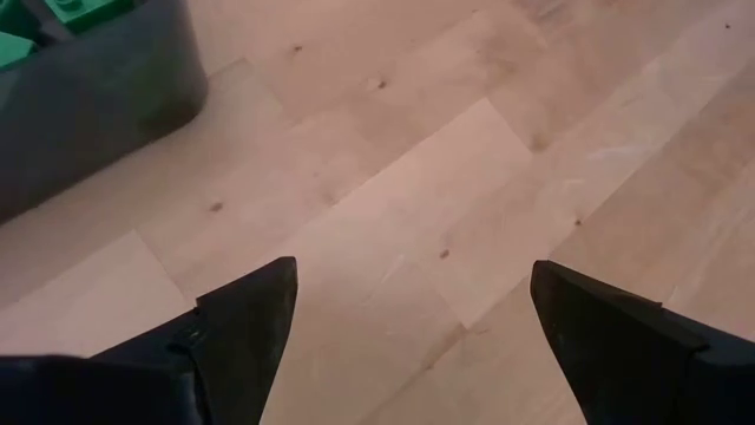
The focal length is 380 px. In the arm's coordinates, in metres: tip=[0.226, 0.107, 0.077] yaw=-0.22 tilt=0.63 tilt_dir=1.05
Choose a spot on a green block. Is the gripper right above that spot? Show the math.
Green block: at (77, 17)
Where the gripper would land: (365, 297)
Error right in the image: about -0.137 m
Error up in the image: about 0.120 m
Image right, in the arm's axes = (cos(yaw), sin(yaw)) = (cos(-0.22), sin(-0.22)) = (0.976, -0.218)
Image up, in the arm's axes = (-sin(yaw), cos(yaw)) = (0.218, 0.976)
Move = error right * image right + error up * image up = -0.137 * (0.976, -0.218) + 0.120 * (0.218, 0.976) = (-0.108, 0.147) m
New position = tip + move = (0.226, 0.107) + (-0.108, 0.147) = (0.118, 0.254) m
Length of the move = sqrt((-0.108)^2 + 0.147^2) = 0.182 m
Lined up (within 0.02 m)? 0.182 >= 0.02, so no
